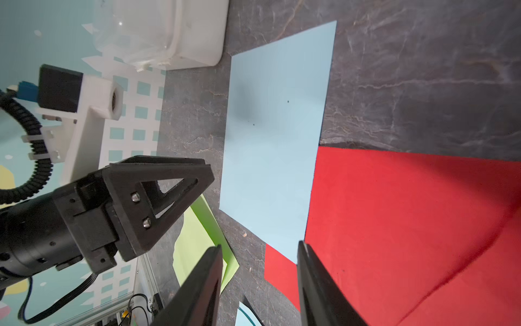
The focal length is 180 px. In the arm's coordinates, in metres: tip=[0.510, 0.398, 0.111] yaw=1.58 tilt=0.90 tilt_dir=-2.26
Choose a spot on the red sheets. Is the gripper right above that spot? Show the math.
Red sheets: at (409, 225)
Where the gripper would land: (329, 225)
Gap right in the picture ≈ 0.054 m
Gap up in the picture ≈ 0.011 m
Picture right, in the arm's axes = (cos(yaw), sin(yaw)) = (cos(1.58), sin(1.58)) = (-0.009, 1.000)
Picture up, in the arm's axes = (-sin(yaw), cos(yaw)) = (-1.000, -0.009)
Move = gap right × picture right + gap up × picture up = 0.054 × (-0.009, 1.000) + 0.011 × (-1.000, -0.009) = (-0.011, 0.054) m
Goal = tip + move = (0.510, 0.398) + (-0.011, 0.054) = (0.499, 0.452) m
Length of the move = √((-0.011)² + 0.054²) = 0.055 m
Lined up (within 0.02 m)? 0.055 ≥ 0.02, so no
